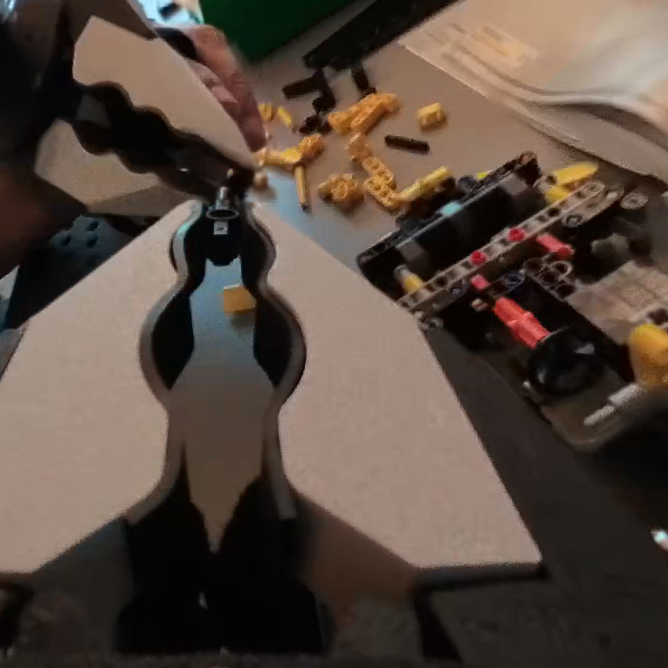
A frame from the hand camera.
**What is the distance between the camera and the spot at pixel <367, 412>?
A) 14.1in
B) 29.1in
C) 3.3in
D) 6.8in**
C

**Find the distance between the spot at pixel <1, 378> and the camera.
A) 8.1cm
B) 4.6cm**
A

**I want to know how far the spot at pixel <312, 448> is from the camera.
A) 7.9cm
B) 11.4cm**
A

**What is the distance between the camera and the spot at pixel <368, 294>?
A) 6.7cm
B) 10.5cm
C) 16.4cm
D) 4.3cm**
B

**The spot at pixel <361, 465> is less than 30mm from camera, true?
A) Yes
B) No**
B

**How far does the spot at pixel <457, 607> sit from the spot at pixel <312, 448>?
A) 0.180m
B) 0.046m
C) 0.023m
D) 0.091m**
C

